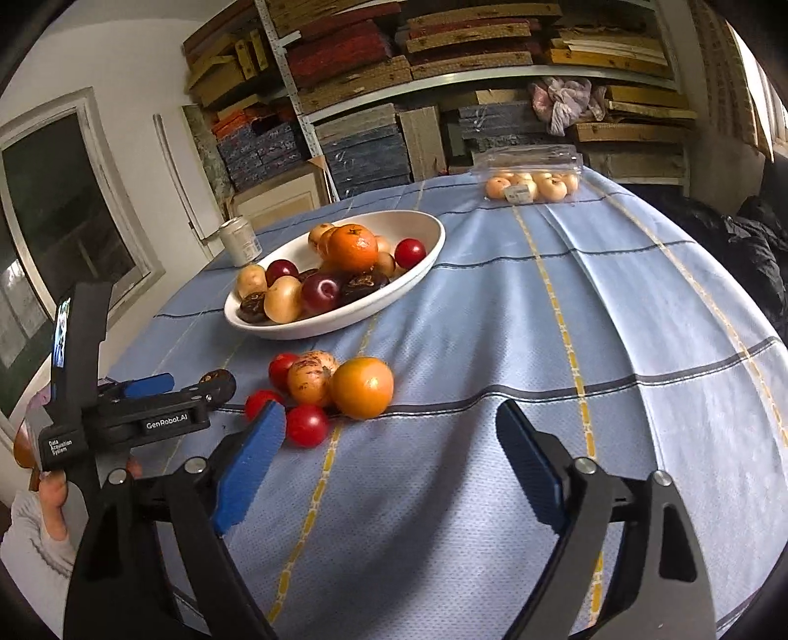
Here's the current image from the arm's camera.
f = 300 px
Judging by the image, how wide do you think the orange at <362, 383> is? 37 mm.
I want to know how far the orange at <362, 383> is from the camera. 170 mm.
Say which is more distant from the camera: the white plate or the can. The can.
